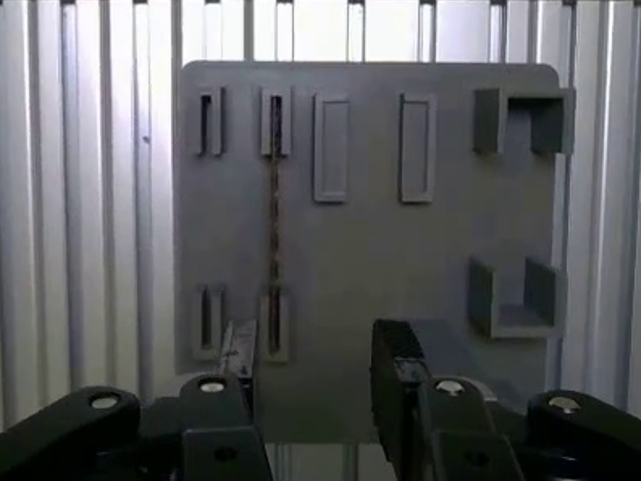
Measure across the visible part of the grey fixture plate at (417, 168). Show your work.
Physical size ≈ 20.8 cm
Edges: (178, 252), (551, 252)
Size in the image = 551 − 178 = 373 px
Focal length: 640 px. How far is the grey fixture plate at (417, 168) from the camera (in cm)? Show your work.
Distance from the camera = focal length × physical size / size in the image = 640 × 20.8 / 373 = 35.7 cm
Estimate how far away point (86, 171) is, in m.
0.357
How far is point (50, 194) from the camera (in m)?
0.358
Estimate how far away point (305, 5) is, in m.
0.351
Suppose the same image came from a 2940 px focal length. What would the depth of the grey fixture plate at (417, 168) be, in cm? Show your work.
Distance from the camera = focal length × physical size / size in the image = 2940 × 20.8 / 373 = 163.9 cm
